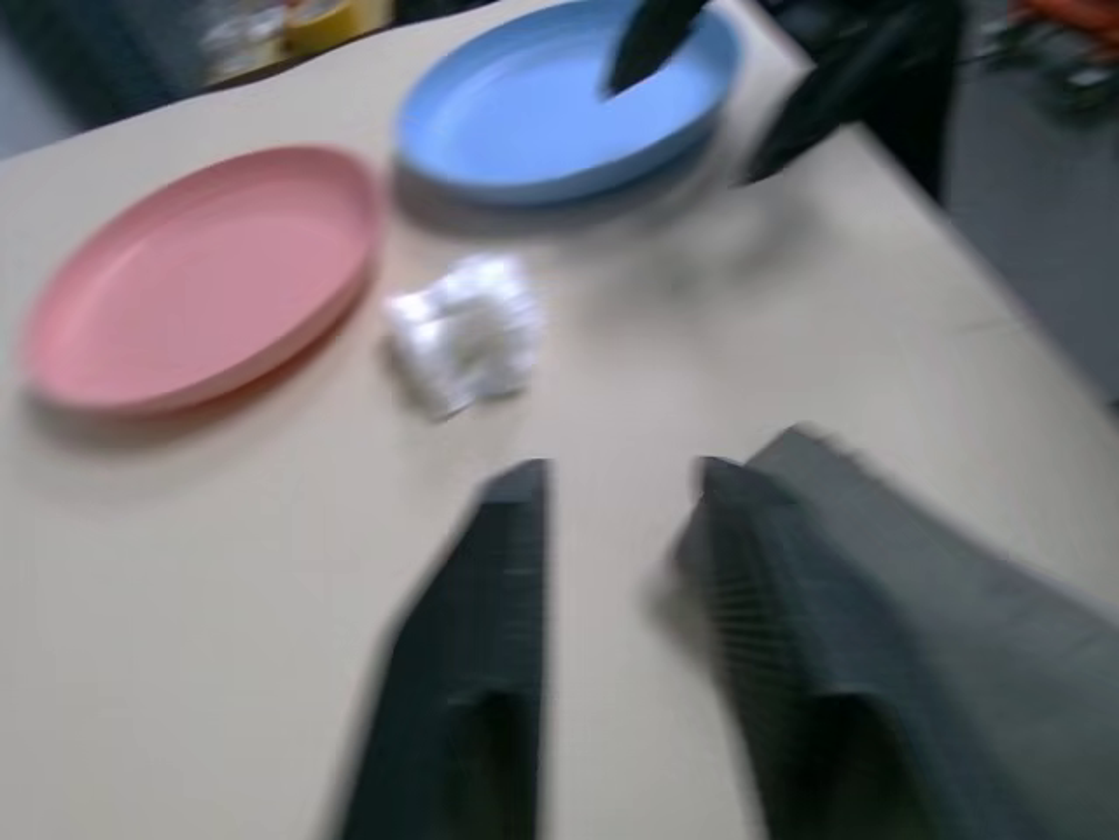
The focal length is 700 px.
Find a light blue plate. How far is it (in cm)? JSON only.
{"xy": [511, 121], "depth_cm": 39.7}
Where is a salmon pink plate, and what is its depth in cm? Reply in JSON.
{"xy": [219, 275], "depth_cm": 36.5}
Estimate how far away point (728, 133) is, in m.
0.347
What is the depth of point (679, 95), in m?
0.376
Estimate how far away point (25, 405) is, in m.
0.342
